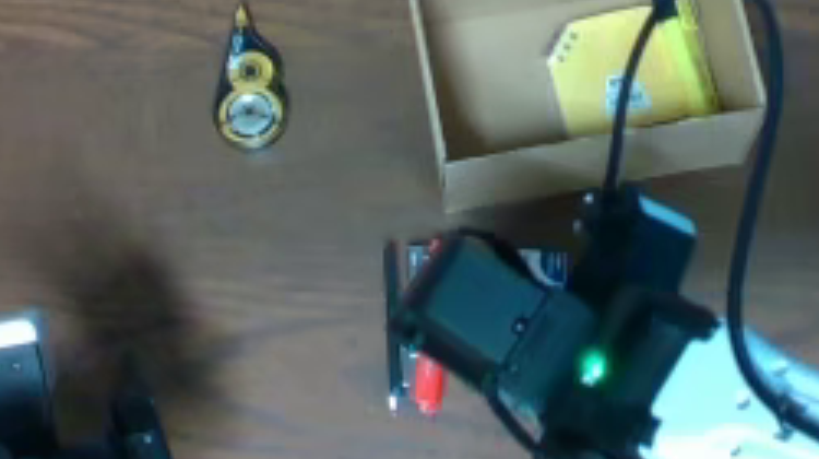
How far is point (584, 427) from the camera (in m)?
0.583
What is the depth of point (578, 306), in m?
0.649
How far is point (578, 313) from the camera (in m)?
0.648
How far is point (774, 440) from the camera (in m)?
0.528
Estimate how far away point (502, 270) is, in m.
0.646
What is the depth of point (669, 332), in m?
0.587
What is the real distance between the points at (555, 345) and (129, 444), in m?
0.244
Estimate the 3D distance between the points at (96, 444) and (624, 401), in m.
0.284
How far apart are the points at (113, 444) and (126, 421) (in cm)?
2.7
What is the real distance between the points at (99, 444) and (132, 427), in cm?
3.3
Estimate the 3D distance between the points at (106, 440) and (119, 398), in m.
0.028
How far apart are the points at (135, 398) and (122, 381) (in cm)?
2.5
